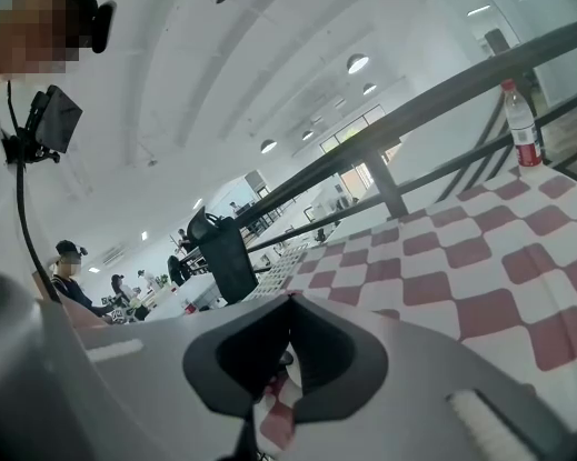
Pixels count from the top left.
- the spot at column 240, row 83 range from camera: 300 cm.
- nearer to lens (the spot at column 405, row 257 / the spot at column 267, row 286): The spot at column 405, row 257.
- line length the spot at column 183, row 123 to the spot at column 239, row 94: 153 cm.
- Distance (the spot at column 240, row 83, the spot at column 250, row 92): 46 cm.
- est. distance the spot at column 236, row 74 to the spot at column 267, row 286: 423 cm.
